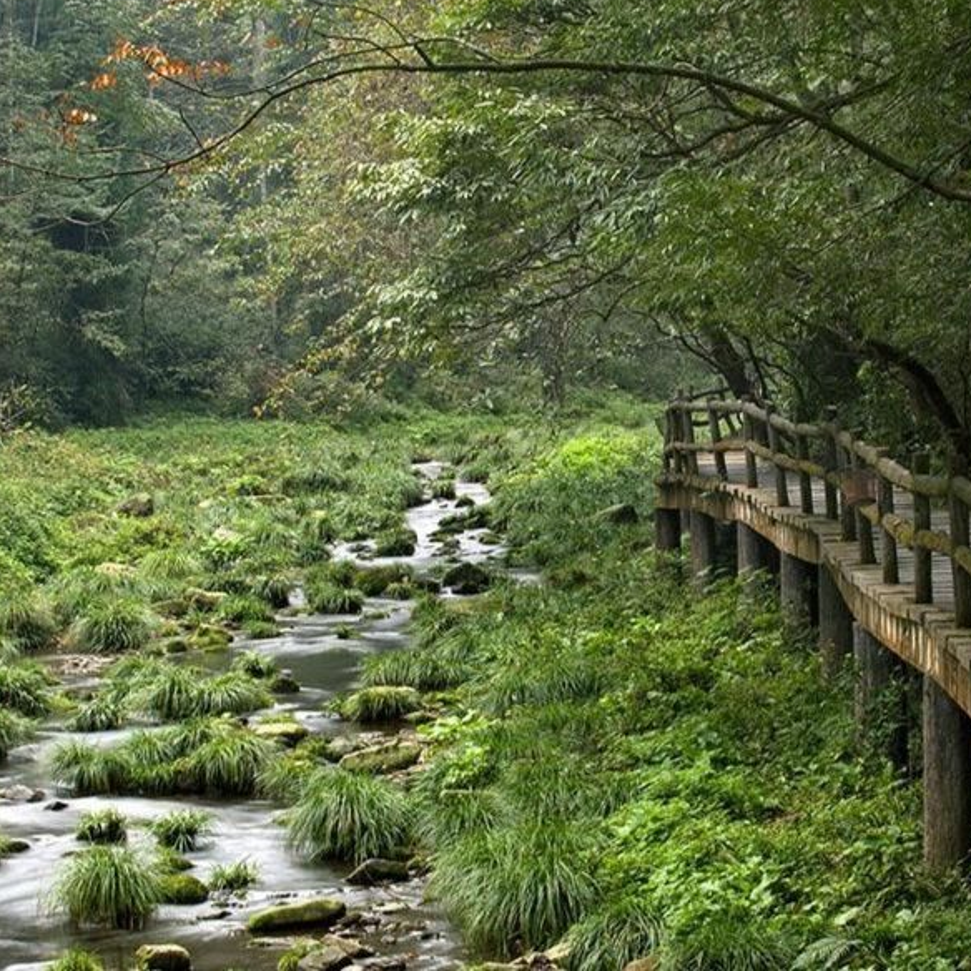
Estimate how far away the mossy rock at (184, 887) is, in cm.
1077.3
